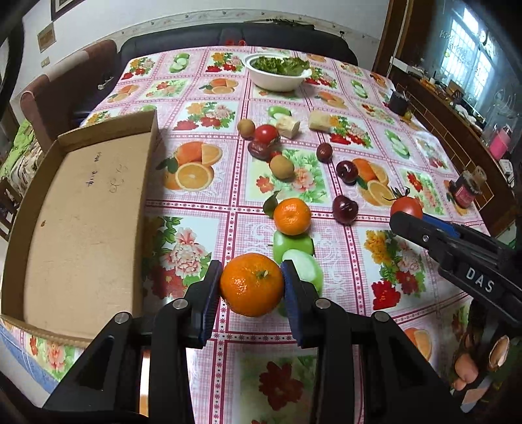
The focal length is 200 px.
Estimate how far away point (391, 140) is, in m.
0.310
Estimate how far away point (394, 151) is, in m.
0.292
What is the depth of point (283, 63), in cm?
32.5
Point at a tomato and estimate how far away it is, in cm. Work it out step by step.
Position in the image: (267, 134)
Edge pixels: (254, 138), (278, 130)
Span in pixels = √((278 − 254)² + (138 − 130)²) = 25 px
Real span ≈ 3.2 cm
Distance = focal length × real span / span in pixels = 200 × 3.2 / 25 = 25.6 cm
